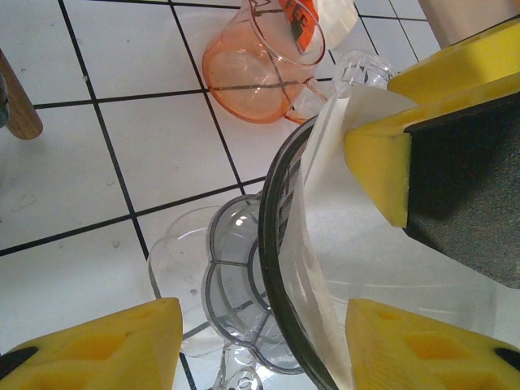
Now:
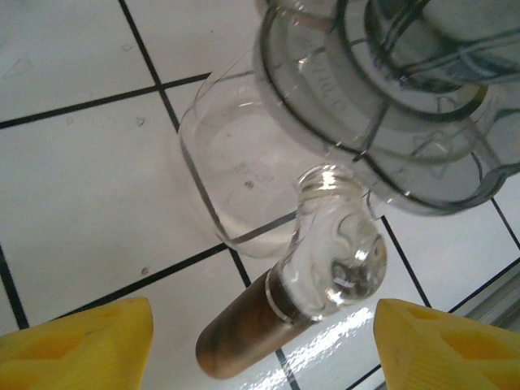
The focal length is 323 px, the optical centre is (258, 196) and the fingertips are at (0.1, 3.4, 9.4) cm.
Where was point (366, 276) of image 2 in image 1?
out of view
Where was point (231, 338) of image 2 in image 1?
out of view
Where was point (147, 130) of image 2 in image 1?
[120, 252]
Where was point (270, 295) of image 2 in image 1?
out of view
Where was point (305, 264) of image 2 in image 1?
out of view
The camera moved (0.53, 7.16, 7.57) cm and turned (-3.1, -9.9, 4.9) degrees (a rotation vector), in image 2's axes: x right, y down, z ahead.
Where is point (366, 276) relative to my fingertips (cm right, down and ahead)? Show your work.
In image 1: out of view, so can't triangulate
Depth ≈ 7.5 cm
Right of the camera = (x − centre x) × depth / focal length = (366 − 258) × 7.5 / 323 = 2.5 cm
Down from the camera = (y − centre y) × depth / focal length = (276 − 196) × 7.5 / 323 = 1.9 cm
From the fingertips = (right, down, depth) − fingertips = (2.5, 1.9, 7.5) − (0.1, 3.4, 9.4) = (2.4, -1.5, -1.9) cm
Between the fingers? no
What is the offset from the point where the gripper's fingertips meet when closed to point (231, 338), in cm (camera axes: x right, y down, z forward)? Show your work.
In image 1: out of view, so can't triangulate
Depth ≈ 10.3 cm
Right of the camera = (x − centre x) × depth / focal length = (231 − 258) × 10.3 / 323 = -0.9 cm
Down from the camera = (y − centre y) × depth / focal length = (338 − 196) × 10.3 / 323 = 4.5 cm
From the fingertips = (right, down, depth) − fingertips = (-0.9, 4.5, 10.3) − (0.1, 3.4, 9.4) = (-1.0, 1.1, 0.9) cm
Between the fingers? maybe
